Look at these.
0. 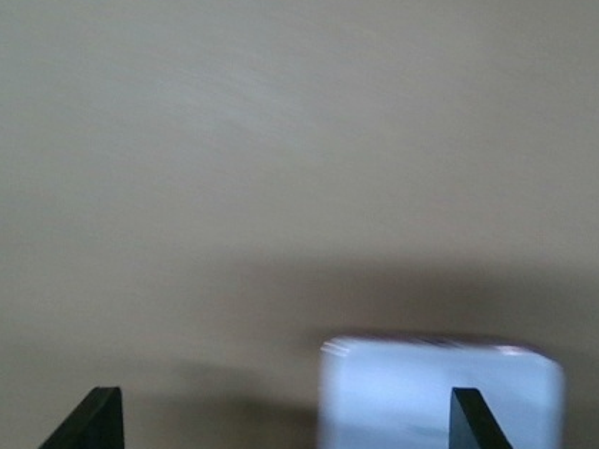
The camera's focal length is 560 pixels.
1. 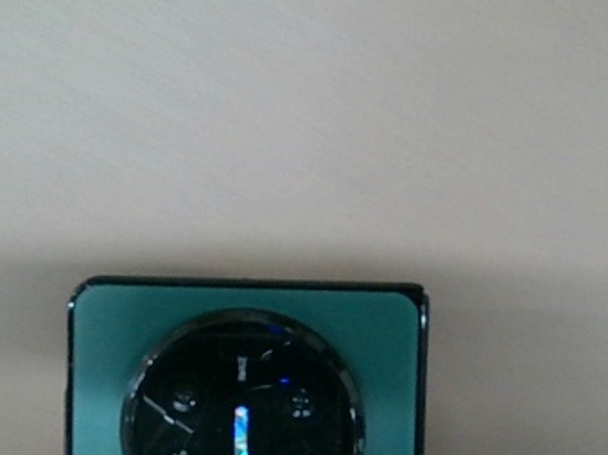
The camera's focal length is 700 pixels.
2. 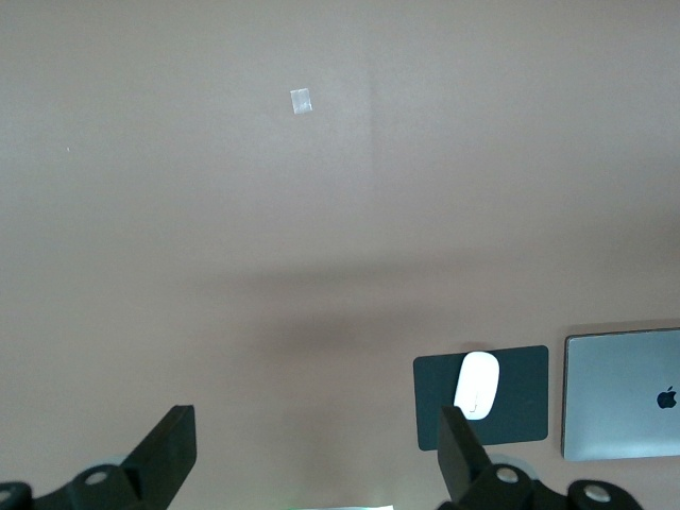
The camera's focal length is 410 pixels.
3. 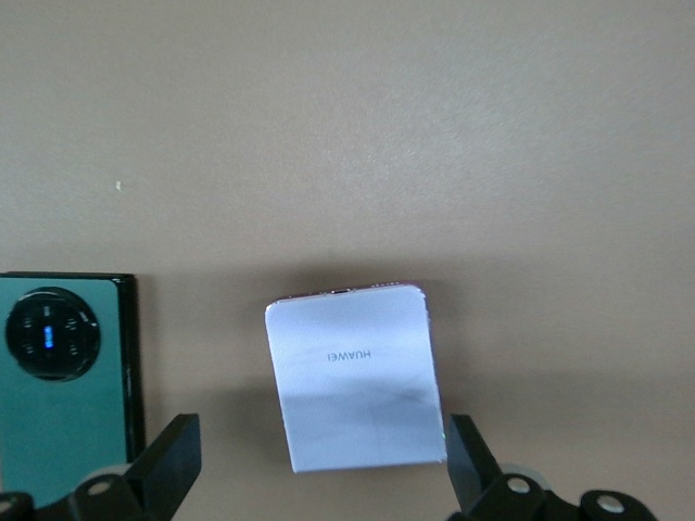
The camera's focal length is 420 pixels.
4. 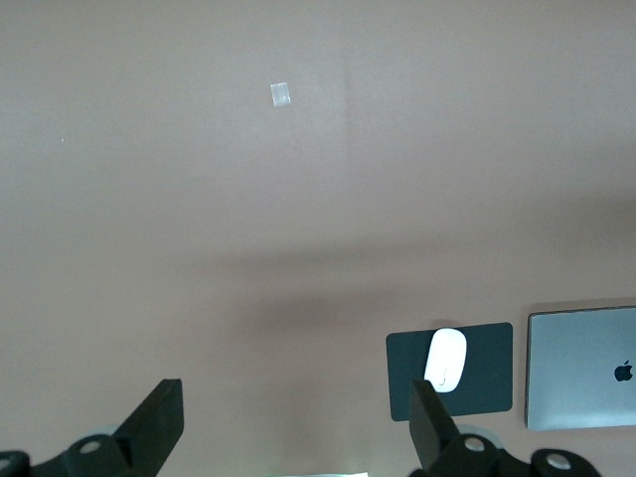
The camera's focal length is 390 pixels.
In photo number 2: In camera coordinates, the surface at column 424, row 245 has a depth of 58.9 cm.
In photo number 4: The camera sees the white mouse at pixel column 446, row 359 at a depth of 61.5 cm.
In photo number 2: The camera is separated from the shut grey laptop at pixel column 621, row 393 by 63.0 cm.
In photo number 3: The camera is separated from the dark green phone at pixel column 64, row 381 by 20.5 cm.
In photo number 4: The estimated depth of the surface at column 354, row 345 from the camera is 62.7 cm.
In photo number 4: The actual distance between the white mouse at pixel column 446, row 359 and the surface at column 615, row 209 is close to 34.5 cm.
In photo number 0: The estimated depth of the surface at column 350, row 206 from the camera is 19.5 cm.
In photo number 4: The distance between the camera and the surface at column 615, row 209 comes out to 58.2 cm.
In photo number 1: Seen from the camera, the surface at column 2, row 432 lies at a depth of 18.1 cm.
